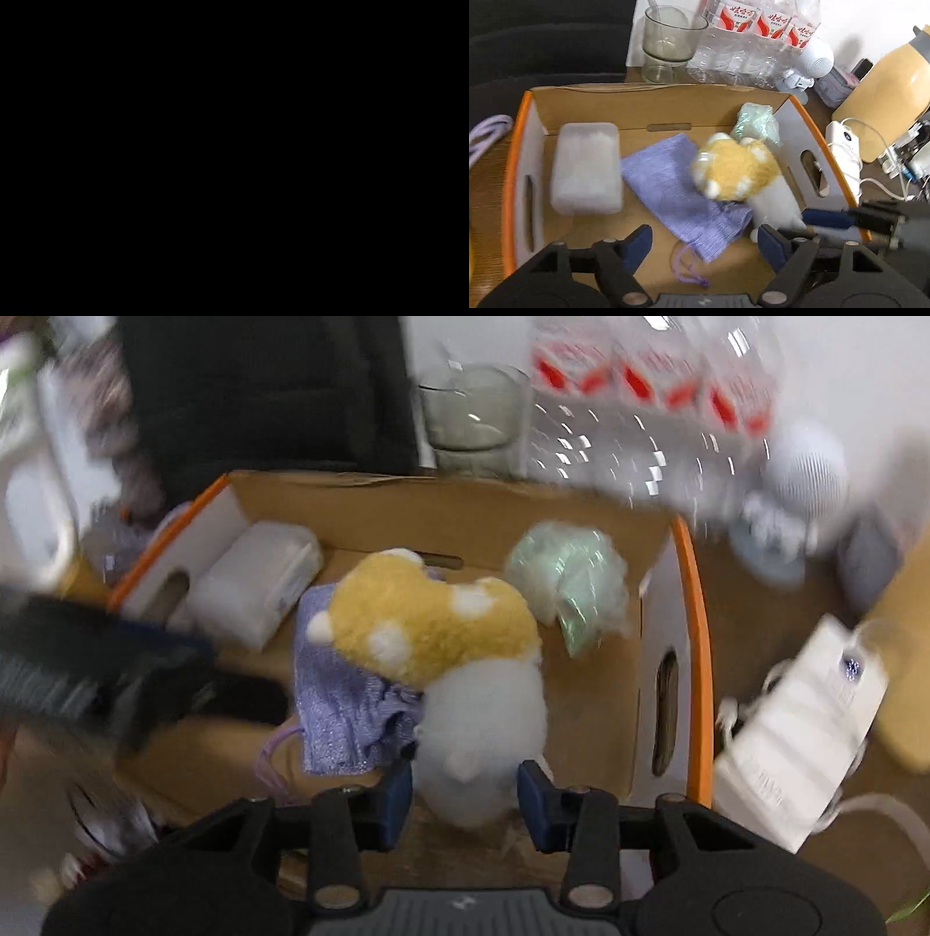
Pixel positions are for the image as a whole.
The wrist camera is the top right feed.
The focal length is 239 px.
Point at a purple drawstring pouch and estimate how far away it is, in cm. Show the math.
Pixel: (681, 192)
Opposite edges: (646, 147), (729, 244)
Size in pixels = √((729 − 646)² + (244 − 147)²) = 128 px
Actual size ≈ 13.5 cm
Distance from the camera = focal length × actual size / size in pixels = 239 × 13.5 / 128 = 25.2 cm
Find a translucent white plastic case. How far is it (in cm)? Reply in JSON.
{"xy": [585, 166], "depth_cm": 18.8}
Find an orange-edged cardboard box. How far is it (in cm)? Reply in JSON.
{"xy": [520, 155], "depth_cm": 14.6}
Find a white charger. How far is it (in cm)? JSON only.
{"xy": [844, 155], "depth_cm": 33.3}
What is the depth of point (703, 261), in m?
0.214
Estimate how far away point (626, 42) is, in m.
0.204
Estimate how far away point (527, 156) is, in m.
0.162
